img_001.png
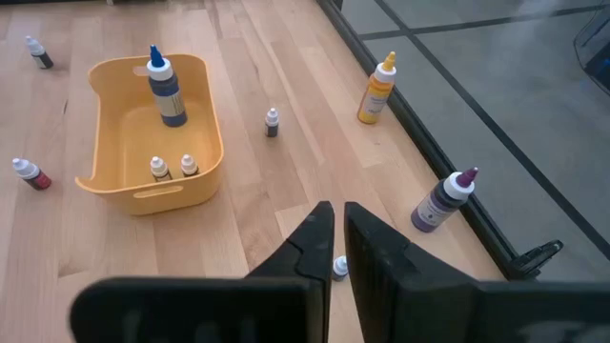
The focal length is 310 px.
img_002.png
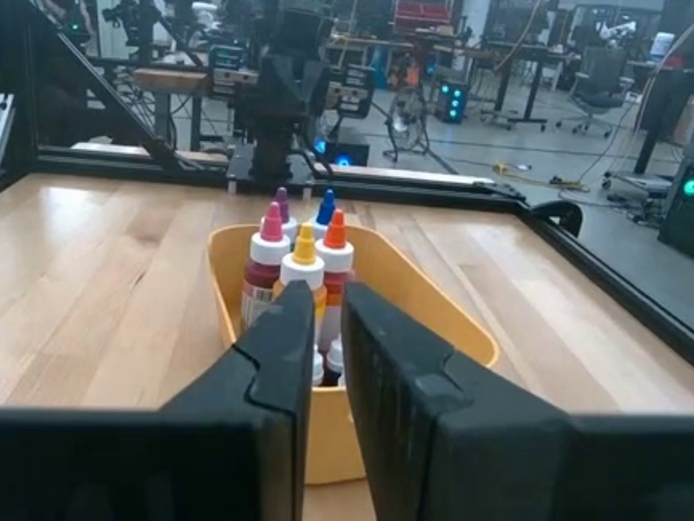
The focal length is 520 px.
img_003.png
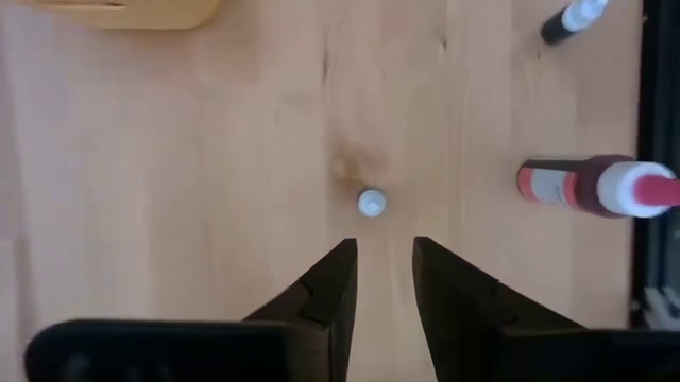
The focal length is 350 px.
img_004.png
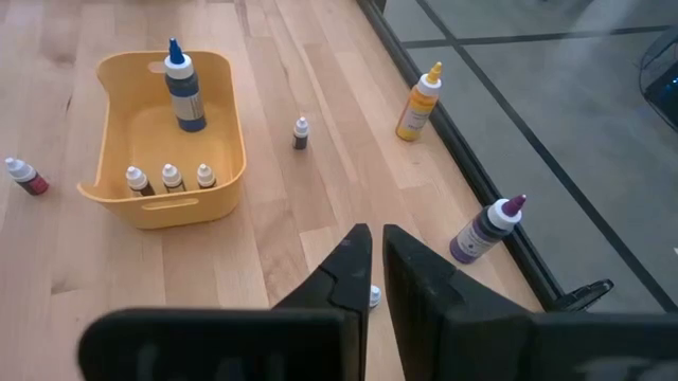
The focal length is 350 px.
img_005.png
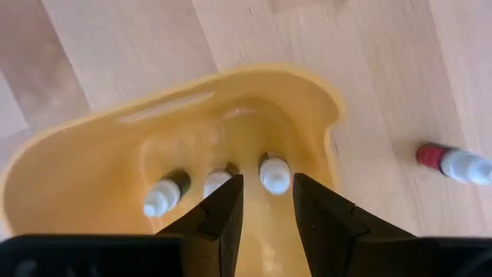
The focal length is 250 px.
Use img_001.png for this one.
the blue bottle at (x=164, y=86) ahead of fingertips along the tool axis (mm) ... 300
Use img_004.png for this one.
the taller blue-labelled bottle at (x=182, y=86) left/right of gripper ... left
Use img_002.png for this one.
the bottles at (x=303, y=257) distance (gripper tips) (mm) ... 221
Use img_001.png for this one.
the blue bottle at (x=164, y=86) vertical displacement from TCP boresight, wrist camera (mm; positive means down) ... -20
